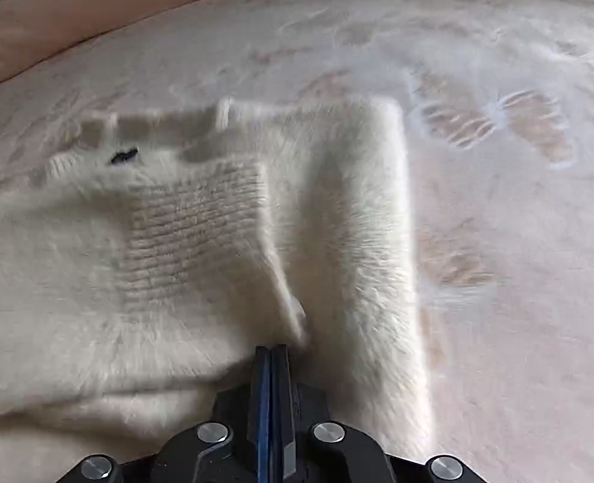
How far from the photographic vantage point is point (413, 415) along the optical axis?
9.5 centimetres

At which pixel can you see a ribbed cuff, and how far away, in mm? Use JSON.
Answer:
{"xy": [193, 230], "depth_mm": 134}

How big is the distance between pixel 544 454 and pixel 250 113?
0.20 metres

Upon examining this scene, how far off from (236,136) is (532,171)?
0.513ft

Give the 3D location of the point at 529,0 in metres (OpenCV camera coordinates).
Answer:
(0.364, -0.379, 0.405)

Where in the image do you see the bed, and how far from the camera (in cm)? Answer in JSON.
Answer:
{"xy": [576, 224], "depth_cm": 14.1}

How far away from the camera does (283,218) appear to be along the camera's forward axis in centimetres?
14.7

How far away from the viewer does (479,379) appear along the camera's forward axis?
0.11 m

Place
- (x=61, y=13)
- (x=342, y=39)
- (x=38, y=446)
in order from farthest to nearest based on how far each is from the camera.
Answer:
1. (x=61, y=13)
2. (x=342, y=39)
3. (x=38, y=446)

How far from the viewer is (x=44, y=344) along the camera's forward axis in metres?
0.12

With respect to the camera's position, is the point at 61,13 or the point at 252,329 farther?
the point at 61,13

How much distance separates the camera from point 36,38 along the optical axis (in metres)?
0.48

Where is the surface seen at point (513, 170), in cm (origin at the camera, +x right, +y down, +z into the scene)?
(11.1, -3.8, 16.7)

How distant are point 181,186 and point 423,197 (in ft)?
0.34

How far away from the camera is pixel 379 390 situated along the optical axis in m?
0.10

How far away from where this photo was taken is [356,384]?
0.334 feet

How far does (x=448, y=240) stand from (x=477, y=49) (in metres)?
0.23

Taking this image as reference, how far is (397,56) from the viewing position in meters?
0.26

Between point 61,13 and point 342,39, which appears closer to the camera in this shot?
point 342,39
